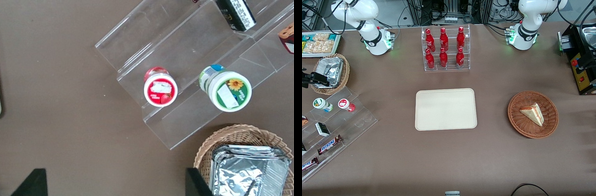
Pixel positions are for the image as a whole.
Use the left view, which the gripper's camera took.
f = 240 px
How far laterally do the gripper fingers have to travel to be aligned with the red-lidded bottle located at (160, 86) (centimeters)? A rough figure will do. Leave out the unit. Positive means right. 5
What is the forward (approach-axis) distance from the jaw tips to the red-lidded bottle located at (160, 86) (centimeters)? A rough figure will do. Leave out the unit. 23
